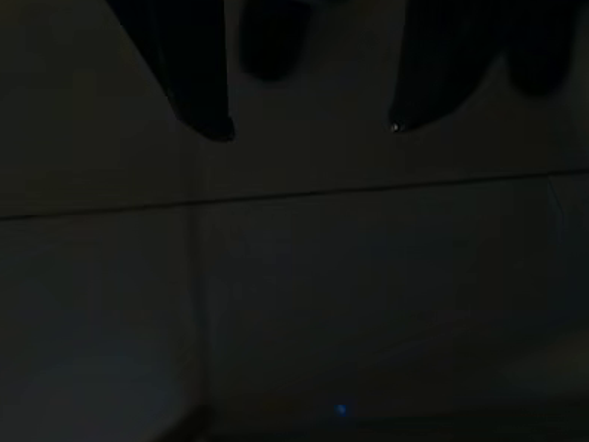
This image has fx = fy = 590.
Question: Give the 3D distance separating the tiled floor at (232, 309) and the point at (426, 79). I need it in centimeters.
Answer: 61.8cm

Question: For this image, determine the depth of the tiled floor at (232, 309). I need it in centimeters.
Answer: 69.0cm

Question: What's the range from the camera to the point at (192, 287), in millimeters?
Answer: 683mm

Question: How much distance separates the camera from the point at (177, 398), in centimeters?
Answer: 69.8cm

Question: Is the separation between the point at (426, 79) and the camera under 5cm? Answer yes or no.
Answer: no

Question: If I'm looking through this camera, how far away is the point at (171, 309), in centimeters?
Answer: 68.4cm

